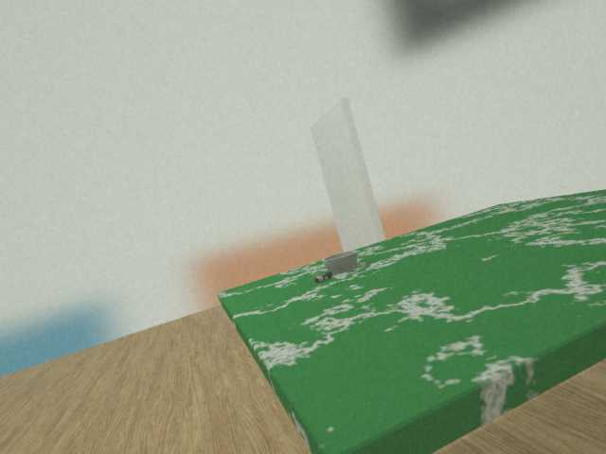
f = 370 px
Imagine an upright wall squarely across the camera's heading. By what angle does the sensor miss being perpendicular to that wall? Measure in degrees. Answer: 88
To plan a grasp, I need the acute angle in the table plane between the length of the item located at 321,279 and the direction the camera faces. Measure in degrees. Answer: 41
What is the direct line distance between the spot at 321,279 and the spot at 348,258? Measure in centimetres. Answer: 8.9
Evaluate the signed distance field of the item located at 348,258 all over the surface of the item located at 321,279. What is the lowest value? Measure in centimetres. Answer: 1.7
